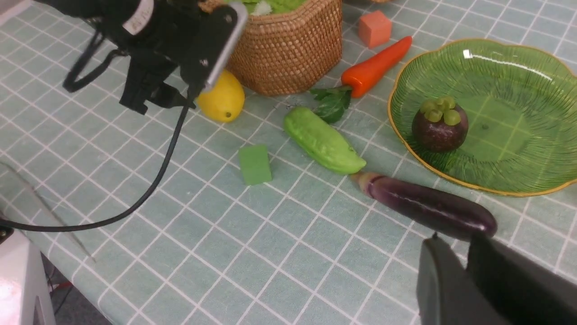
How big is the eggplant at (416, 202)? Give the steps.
Physical size ≈ 16.4 cm
Opposite edges: (352, 179), (496, 231)
Apparent size = √((496 − 352)² + (231 − 179)²) = 153 px
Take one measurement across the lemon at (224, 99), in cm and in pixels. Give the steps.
Physical size ≈ 6.3 cm
Opposite edges: (207, 117), (240, 83)
Apparent size = √((240 − 207)² + (117 − 83)²) = 47 px
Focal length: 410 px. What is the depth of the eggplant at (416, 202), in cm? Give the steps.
Distance = focal length × physical size / apparent size = 410 × 16.4 / 153 = 43.9 cm
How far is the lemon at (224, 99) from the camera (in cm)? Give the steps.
Distance = focal length × physical size / apparent size = 410 × 6.3 / 47 = 55.0 cm
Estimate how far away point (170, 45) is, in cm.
38.5
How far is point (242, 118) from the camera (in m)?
0.578
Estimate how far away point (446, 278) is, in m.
0.089
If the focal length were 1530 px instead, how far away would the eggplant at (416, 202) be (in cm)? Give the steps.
Distance = focal length × physical size / apparent size = 1530 × 16.4 / 153 = 164.0 cm
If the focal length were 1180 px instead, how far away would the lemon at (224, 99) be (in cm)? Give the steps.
Distance = focal length × physical size / apparent size = 1180 × 6.3 / 47 = 158.2 cm
